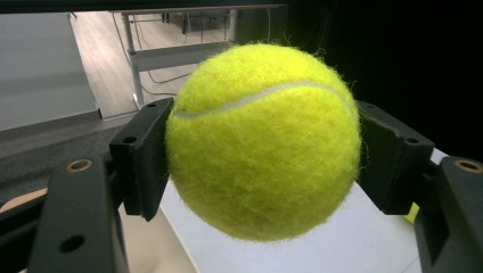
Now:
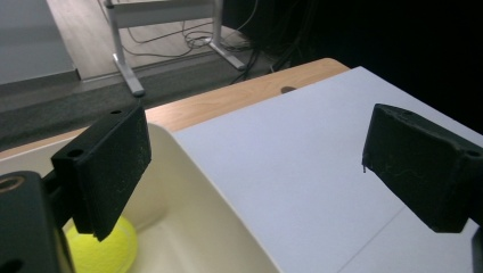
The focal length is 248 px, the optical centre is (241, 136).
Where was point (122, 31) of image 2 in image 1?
[142, 73]
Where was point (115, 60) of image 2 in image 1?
[135, 100]
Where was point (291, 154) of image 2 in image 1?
hidden
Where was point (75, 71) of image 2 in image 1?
[98, 110]
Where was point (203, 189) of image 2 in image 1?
[180, 252]
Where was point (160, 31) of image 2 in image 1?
[177, 72]
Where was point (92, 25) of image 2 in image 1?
[117, 68]
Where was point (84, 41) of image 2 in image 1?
[109, 83]
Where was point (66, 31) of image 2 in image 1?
[94, 74]
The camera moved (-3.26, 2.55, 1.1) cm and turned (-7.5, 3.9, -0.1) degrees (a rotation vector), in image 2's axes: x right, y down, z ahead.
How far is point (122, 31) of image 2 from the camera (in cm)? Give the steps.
Match in image 1: (142, 73)
Lens distortion: small
Corrected for the turn = (142, 73) rotated by (7.5, -3.9, 0.1) degrees = (117, 34)
Shift in x = 117 − 122 = -5 px, too small to triangulate
Estimated depth ≈ 214.6 cm
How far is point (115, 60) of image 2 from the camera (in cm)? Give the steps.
Match in image 1: (135, 100)
Lens distortion: small
Corrected for the turn = (135, 100) rotated by (7.5, -3.9, 0.1) degrees = (111, 64)
Shift in x = 111 − 115 = -4 px, too small to triangulate
Estimated depth ≈ 174.6 cm
